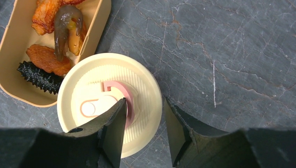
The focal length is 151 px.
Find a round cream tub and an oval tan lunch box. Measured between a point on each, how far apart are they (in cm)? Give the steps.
Round cream tub: at (139, 75), depth ≈ 16.4 cm
Oval tan lunch box: at (15, 52), depth ≈ 20.7 cm
Difference in the image plane ≈ 17.7 cm
Depth difference = 20.7 - 16.4 = 4.3 cm
Straight-line distance = √(difference in the image plane² + depth difference²) = √(17.7² + 4.3²) = 18.2 cm
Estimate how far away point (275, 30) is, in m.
0.215
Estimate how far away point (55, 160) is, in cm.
4.1
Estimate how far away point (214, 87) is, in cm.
22.2
